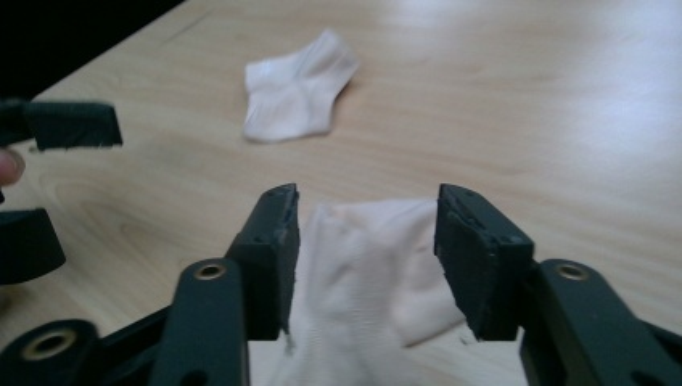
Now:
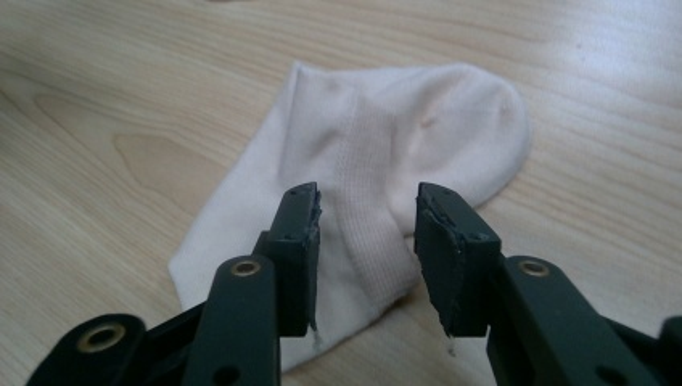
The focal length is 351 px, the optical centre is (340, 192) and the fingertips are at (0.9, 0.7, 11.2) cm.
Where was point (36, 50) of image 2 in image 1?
[123, 188]
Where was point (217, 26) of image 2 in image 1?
[258, 165]
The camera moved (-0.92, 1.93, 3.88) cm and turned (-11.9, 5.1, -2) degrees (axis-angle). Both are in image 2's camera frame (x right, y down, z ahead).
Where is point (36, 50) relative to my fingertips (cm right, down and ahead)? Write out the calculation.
In image 1: (123, 188)
Lens distortion: small
Corrected for the turn = (123, 188) rotated by (11.9, -5.1, 2) degrees = (72, 102)
Parallax in y = 102 - 50 = 52 px
Pixels from centre = 102 - 192 = -90 px
Depth = (focal length · move down - pixels from centre · move ahead) / parallax = (351 · 1.93 - (-90) · 3.88) / 52 = (677.43 - (-349.2)) / 52 = 1026.63 / 52 = 19.7 cm
Right of the camera ≈ -17.2 cm
Down from the camera ≈ -8.1 cm
From the fingertips = (right, down, depth) - fingertips = (-17.2, -8.1, 19.7) - (0.9, 0.7, 11.2) = (-18.1, -8.8, 8.5) cm
If I closed now, would that point be between the fingertips? no
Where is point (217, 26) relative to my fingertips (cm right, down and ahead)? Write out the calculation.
In image 1: (258, 165)
Lens distortion: small
Corrected for the turn = (258, 165) rotated by (11.9, -5.1, 2) degrees = (222, 84)
Parallax in y = 84 - 26 = 58 px
Pixels from centre = 84 - 192 = -108 px
Depth = (focal length · move down - pixels from centre · move ahead) / parallax = (351 · 1.93 - (-108) · 3.88) / 58 = (677.43 - (-419.04)) / 58 = 1096.47 / 58 = 18.9 cm
Right of the camera = (x - centre x) · depth / focal length = (217 - 340) · 18.9 / 351 = -6.6 cm
Down from the camera = (y - centre y) · depth / focal length = (26 - 192) · 18.9 / 351 = -8.9 cm
From the fingertips = (right, down, depth) - fingertips = (-6.6, -8.9, 18.9) - (0.9, 0.7, 11.2) = (-7.5, -9.6, 7.7) cm
If I closed now, would that point be between the fingertips? no
